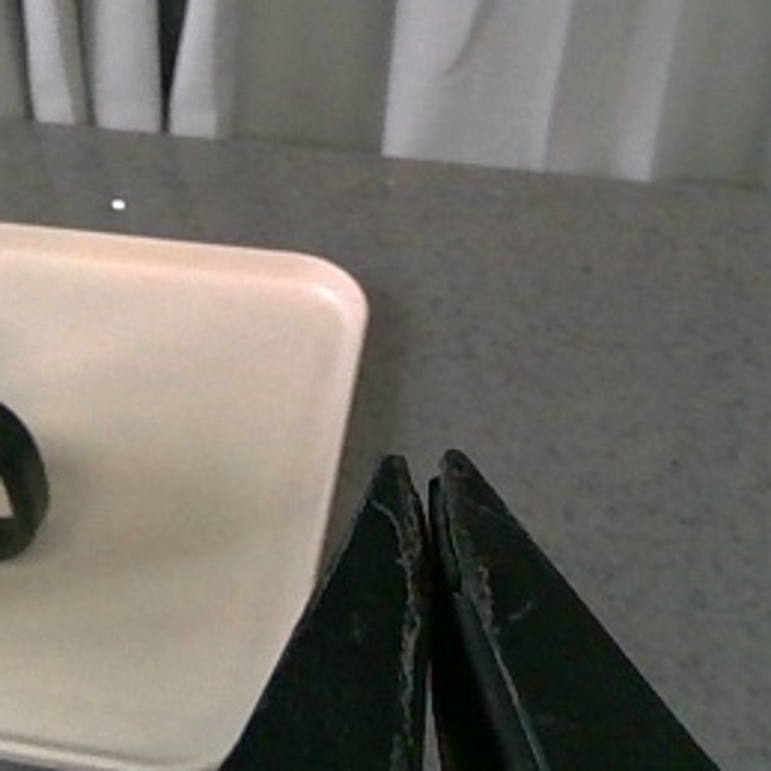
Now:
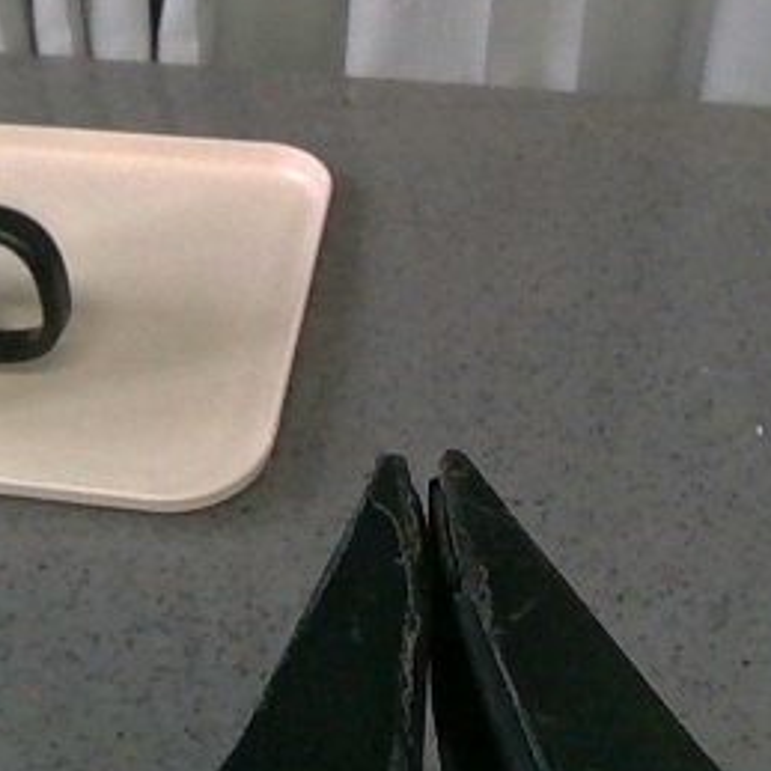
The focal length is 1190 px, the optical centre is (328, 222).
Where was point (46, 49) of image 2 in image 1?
[43, 115]
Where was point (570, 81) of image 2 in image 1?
[643, 170]
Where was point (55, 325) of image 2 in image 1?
[30, 520]
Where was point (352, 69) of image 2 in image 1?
[392, 149]
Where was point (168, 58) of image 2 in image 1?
[180, 129]
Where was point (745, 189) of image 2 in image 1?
out of view
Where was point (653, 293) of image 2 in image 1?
[752, 460]
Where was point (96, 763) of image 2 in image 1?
out of view
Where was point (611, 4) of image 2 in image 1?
[694, 83]
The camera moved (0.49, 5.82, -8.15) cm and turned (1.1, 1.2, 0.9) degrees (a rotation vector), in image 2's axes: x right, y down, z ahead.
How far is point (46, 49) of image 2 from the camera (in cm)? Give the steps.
Same point in image 1: (43, 115)
Lens distortion: small
Corrected for the turn = (43, 115) rotated by (-1.1, -1.2, -0.9) degrees = (15, 142)
Parallax in y = 142 - 49 = 93 px
Pixels from centre = 142 - 222 = -80 px
Depth = (focal length · move down - pixels from centre · move ahead) / parallax = (1190 · 5.82 - (-80) · (-8.15)) / 93 = (6925.8 - 652) / 93 = 6273.8 / 93 = 67.5 cm
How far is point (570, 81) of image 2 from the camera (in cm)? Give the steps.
Same point in image 1: (643, 170)
Lens distortion: small
Corrected for the turn = (643, 170) rotated by (-1.1, -1.2, -0.9) degrees = (616, 188)
Parallax in y = 188 - 81 = 107 px
Pixels from centre = 188 - 222 = -34 px
Depth = (focal length · move down - pixels from centre · move ahead) / parallax = (1190 · 5.82 - (-34) · (-8.15)) / 107 = (6925.8 - 277.1) / 107 = 6648.7 / 107 = 62.1 cm
